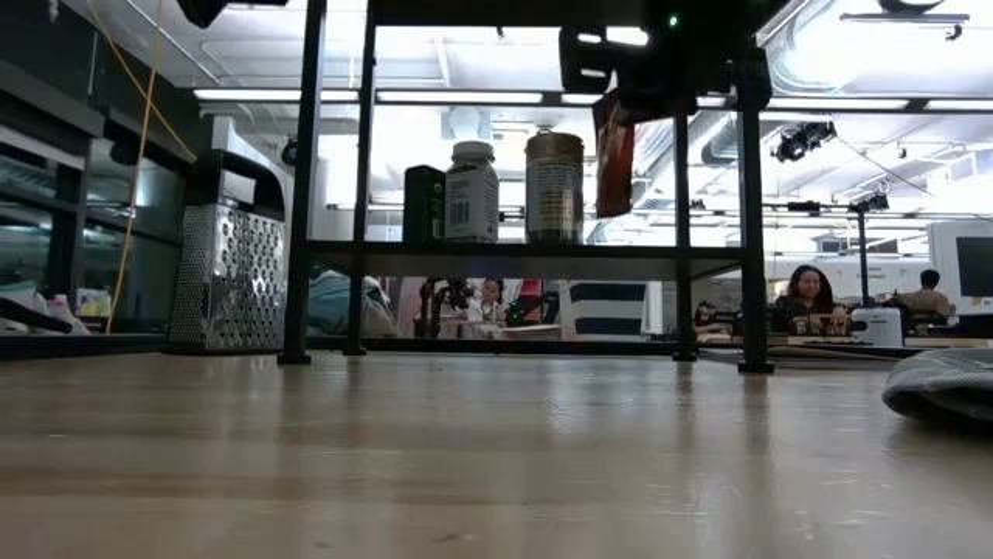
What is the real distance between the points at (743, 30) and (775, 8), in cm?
2.1
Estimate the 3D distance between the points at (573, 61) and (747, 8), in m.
0.115
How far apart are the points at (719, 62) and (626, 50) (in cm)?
6.9
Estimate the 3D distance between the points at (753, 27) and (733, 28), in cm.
1.2
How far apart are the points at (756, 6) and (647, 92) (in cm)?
10.5
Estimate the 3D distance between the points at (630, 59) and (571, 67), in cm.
5.3
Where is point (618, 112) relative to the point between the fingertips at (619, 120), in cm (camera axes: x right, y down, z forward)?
-0.5, -0.3, -1.3
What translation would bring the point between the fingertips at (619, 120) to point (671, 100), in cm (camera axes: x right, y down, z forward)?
2.7, 0.4, -6.6
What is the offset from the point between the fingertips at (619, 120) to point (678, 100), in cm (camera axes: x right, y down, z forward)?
3.4, 0.3, -6.4
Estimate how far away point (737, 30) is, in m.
0.327
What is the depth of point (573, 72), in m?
0.370
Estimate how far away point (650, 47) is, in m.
0.381
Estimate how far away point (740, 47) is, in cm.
35.0
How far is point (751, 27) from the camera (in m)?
0.324
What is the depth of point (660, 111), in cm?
43.2
